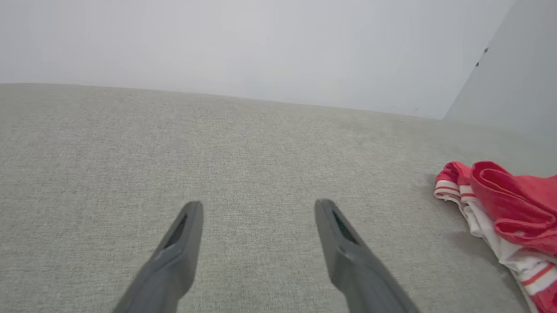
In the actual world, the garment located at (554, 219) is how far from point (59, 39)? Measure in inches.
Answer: Best guess: 27.5 inches.
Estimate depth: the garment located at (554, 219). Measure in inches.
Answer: Close to 8.8 inches.
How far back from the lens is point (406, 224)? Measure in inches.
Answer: The camera is 10.5 inches from point (406, 224).
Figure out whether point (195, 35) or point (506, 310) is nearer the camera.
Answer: Point (506, 310).
